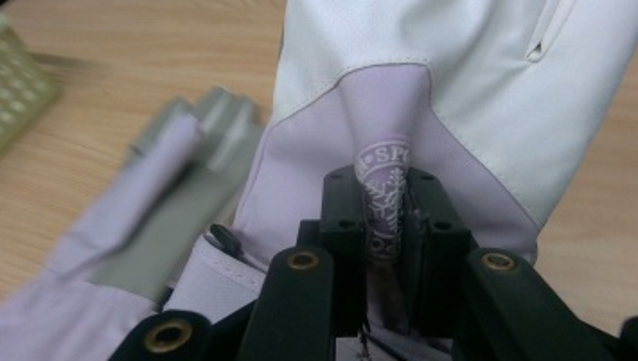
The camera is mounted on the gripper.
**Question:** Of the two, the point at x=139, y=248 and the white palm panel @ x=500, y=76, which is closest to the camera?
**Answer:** the white palm panel @ x=500, y=76

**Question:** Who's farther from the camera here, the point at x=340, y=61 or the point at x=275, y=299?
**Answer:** the point at x=340, y=61

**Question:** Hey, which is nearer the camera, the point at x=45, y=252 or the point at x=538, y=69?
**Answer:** the point at x=538, y=69

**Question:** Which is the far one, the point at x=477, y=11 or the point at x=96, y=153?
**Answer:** the point at x=96, y=153

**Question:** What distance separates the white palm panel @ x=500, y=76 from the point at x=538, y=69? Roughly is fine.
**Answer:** 11 mm

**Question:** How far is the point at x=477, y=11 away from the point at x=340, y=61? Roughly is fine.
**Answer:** 40 mm

